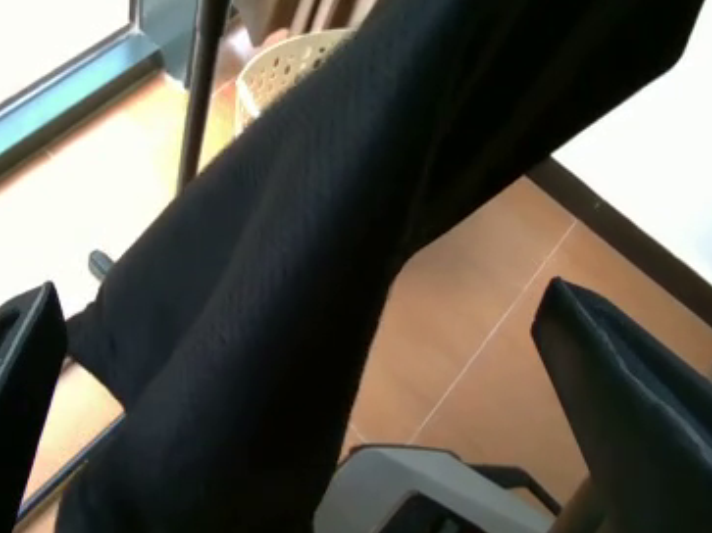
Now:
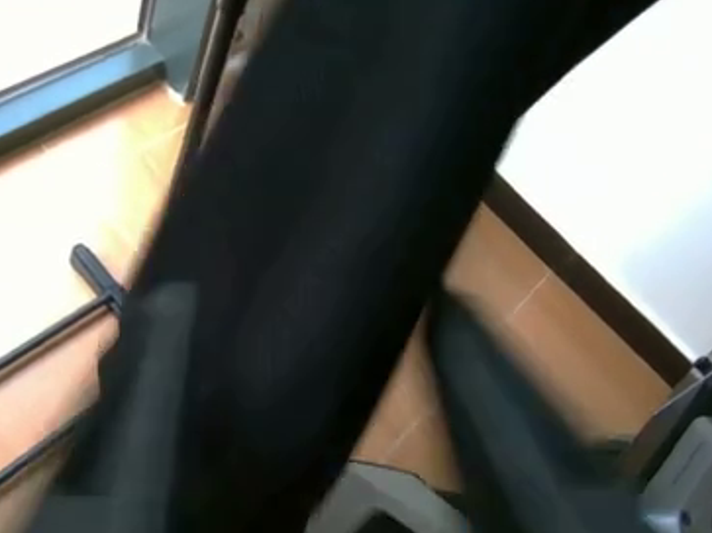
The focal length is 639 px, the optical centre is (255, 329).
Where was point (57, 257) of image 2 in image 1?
[76, 264]
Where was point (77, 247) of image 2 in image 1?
[94, 254]
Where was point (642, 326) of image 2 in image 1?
[677, 269]
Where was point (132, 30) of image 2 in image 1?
[124, 21]
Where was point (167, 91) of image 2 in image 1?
[166, 79]
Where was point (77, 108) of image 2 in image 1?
[79, 109]
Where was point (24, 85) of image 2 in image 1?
[24, 92]
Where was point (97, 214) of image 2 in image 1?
[110, 215]
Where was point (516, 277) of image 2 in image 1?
[542, 230]
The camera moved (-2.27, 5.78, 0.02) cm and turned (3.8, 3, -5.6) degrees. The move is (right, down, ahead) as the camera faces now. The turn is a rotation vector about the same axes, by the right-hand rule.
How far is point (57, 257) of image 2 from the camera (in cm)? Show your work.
Same point in image 1: (76, 264)
Lens distortion: small
With the camera's turn undone = (76, 264) rotated by (-3.8, -3, 5.6) degrees = (46, 287)
Parallax in y = 287 - 257 = 30 px
Pixels from centre = 287 - 329 = -42 px
Depth = (focal length * move down - pixels from centre * move ahead) / parallax = (639 * 5.78 - (-42) * 0.02) / 30 = (3693.42 - (-0.84)) / 30 = 3694.26 / 30 = 123.1 cm
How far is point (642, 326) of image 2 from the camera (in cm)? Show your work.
Same point in image 1: (677, 269)
Lens distortion: too large to triangulate
Depth: about 151.3 cm
